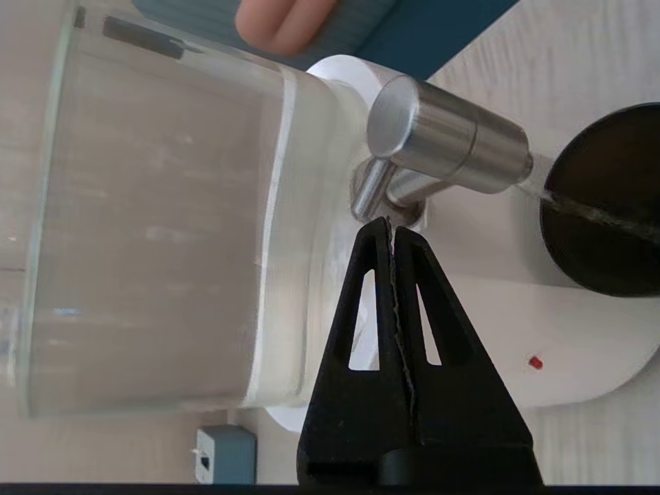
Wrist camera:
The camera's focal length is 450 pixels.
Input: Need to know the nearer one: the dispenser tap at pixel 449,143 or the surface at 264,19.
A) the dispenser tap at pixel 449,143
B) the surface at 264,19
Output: A
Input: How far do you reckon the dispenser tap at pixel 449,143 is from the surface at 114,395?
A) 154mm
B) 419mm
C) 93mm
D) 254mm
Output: A
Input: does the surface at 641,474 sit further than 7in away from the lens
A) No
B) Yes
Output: B
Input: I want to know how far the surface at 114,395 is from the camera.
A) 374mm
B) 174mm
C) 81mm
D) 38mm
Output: B
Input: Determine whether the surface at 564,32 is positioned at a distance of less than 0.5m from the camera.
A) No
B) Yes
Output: B
